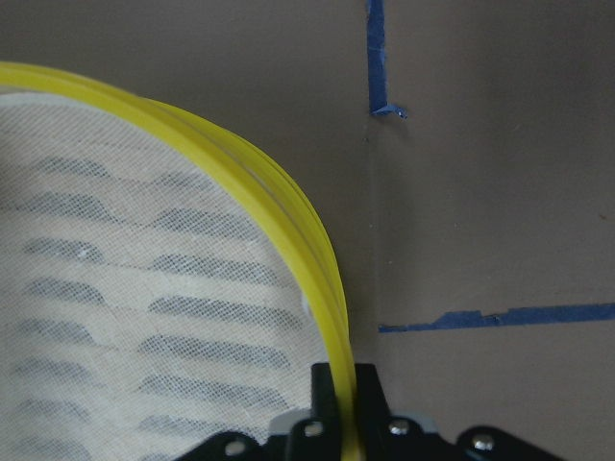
Depth estimate for the spot at pixel 29,382, please. Measure in millimetres. Return JSON.
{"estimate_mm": 186}
Please report the distance between the lens and the spot at pixel 275,407. Measure in millimetres. Return JSON.
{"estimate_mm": 183}
I'd like the distance from the camera to the spot at pixel 89,327. Measure in millimetres. Return JSON.
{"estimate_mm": 185}
Of the spot at pixel 377,384 and the spot at pixel 35,400, which is a longer way from the camera? Return JSON.
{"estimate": "spot at pixel 35,400"}
What is the depth value of the spot at pixel 589,196 (millimetres)? Return JSON.
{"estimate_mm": 255}
Measure the spot at pixel 377,384 to the spot at pixel 589,196, straight line. Measure in millimetres. Return JSON.
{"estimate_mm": 192}
Q: distance between the spot at pixel 319,102 and the spot at pixel 29,382 (millimetres)? Return JSON.
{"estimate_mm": 194}
